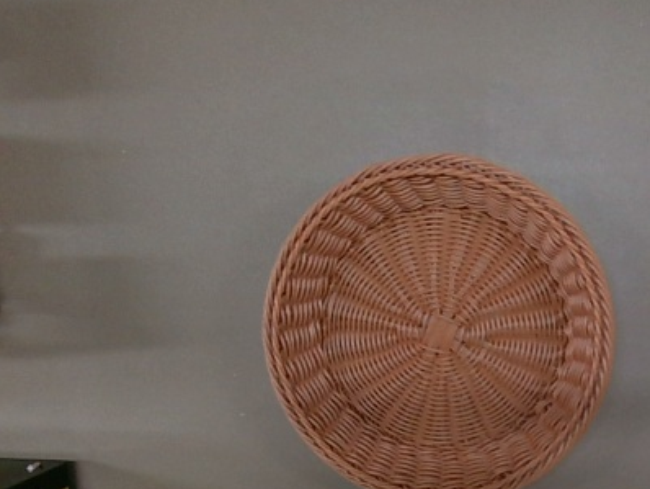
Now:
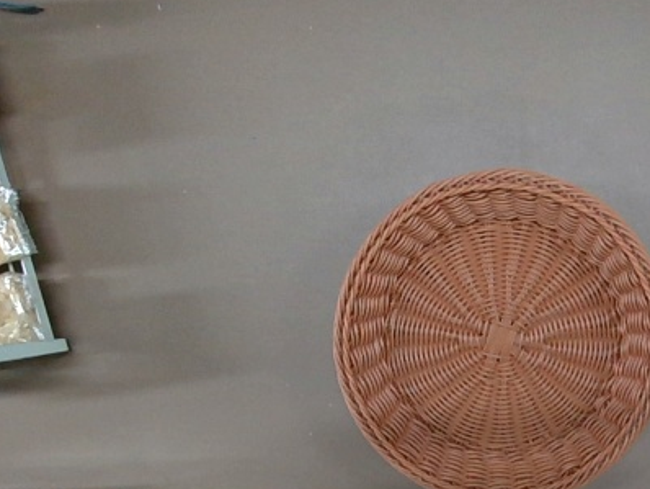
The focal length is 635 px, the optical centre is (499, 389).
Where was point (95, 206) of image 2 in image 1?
[28, 159]
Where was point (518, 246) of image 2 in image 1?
[465, 236]
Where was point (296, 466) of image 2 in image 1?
[224, 447]
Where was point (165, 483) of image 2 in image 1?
[88, 453]
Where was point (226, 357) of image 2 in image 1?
[158, 328]
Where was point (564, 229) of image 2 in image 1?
[514, 223]
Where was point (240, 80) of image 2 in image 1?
[187, 38]
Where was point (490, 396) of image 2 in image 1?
[427, 391]
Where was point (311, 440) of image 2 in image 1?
[241, 421]
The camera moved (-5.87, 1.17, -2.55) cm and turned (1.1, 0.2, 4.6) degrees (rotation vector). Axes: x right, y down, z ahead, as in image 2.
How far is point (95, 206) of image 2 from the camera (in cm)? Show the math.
In image 1: (28, 159)
Lens distortion: small
Without the rotation = (28, 159) rotated by (-1.1, -0.2, -4.6) degrees = (11, 210)
Disparity in x = 11 - 95 = -84 px
Pixels from centre = 11 - 499 = -488 px
Depth = (focal length * move right - pixels from centre * move ahead) / disparity = (635 * (-5.87) - (-488) * (-2.55)) / (-84) = (-3727.45 - 1244.4) / (-84) = -4971.85 / (-84) = 59.2 cm
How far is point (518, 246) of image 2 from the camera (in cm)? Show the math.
In image 1: (465, 236)
Lens distortion: small
Without the rotation = (465, 236) rotated by (-1.1, -0.2, -4.6) degrees = (451, 252)
Disparity in x = 451 - 518 = -67 px
Pixels from centre = 451 - 499 = -48 px
Depth = (focal length * move right - pixels from centre * move ahead) / disparity = (635 * (-5.87) - (-48) * (-2.55)) / (-67) = (-3727.45 - 122.4) / (-67) = -3849.85 / (-67) = 57.5 cm
